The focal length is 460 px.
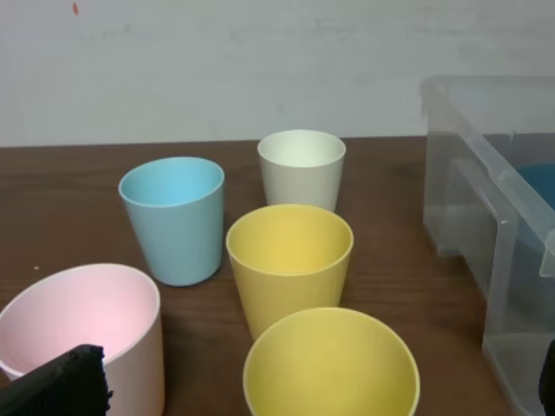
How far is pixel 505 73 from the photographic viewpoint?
1.836 feet

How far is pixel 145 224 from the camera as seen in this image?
0.328 m

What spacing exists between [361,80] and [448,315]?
13.22 inches

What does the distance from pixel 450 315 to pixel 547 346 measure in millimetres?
107

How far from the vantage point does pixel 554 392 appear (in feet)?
0.243

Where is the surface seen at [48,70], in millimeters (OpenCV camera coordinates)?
(-268, -161, 556)

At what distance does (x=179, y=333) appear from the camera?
0.326 m

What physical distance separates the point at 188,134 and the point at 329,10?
0.761ft

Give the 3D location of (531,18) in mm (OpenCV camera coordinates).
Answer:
(308, -229, 524)

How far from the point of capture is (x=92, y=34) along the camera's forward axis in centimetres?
53.3

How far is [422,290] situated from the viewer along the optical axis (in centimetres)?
35.5

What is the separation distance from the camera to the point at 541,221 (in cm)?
19.7

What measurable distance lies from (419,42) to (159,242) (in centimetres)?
39.7

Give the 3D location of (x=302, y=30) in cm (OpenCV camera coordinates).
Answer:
(3.0, -20.8, 53.1)

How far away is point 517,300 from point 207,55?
1.439 ft

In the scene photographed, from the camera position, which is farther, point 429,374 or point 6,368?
point 429,374

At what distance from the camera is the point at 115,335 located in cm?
27.7

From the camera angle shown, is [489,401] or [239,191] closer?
[489,401]

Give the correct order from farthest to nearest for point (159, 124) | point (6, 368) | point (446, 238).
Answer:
point (159, 124) → point (446, 238) → point (6, 368)

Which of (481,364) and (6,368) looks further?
(481,364)

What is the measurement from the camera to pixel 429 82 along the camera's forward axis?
14.58 inches

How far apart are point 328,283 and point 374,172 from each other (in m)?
0.284

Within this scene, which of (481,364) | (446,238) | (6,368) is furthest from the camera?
(446,238)
